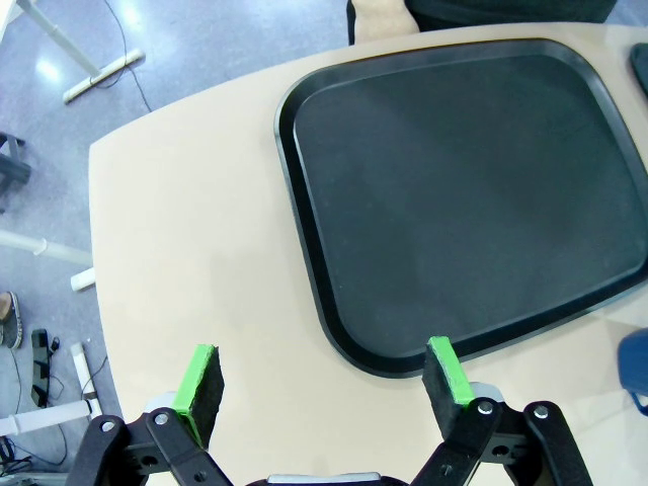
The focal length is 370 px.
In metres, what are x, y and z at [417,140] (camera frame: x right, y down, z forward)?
(0.079, -0.092, 0.293)

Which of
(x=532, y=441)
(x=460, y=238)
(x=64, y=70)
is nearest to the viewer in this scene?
(x=532, y=441)

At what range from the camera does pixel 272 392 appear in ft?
0.888

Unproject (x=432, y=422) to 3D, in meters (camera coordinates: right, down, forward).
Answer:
(0.085, 0.135, 0.255)

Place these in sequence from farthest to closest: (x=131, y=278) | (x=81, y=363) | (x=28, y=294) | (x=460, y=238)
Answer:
(x=28, y=294)
(x=81, y=363)
(x=131, y=278)
(x=460, y=238)

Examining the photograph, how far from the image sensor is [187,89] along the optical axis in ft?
4.501

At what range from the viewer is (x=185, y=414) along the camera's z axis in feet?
0.344

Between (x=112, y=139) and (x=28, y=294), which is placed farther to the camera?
(x=28, y=294)

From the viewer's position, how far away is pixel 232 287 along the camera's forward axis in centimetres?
28.9

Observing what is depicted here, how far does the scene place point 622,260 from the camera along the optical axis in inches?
10.03

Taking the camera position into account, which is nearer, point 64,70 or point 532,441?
point 532,441

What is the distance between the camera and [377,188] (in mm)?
288

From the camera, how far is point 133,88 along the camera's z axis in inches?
56.01

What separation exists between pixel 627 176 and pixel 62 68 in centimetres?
244.5

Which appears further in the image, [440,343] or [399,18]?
[399,18]

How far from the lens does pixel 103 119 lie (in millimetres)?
1416

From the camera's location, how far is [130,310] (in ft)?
0.965

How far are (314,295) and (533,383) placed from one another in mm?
193

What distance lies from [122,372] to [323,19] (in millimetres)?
1545

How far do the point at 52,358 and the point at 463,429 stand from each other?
173.0cm

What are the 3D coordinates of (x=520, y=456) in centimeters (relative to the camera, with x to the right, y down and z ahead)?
(5.6, 5.9, 8.2)

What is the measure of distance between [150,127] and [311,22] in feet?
4.416

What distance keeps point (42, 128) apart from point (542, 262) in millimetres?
2216
